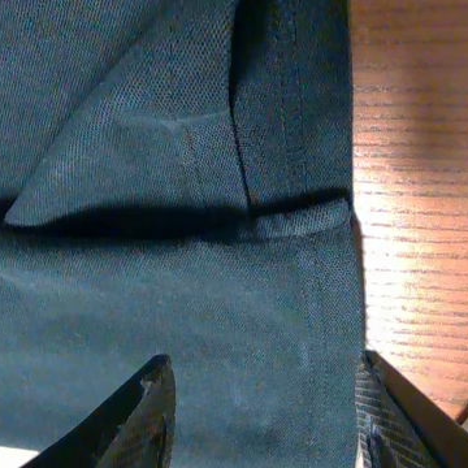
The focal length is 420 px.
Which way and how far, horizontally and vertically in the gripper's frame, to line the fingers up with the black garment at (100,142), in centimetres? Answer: left by 5.1 / up by 4.2
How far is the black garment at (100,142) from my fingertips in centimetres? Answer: 8.9
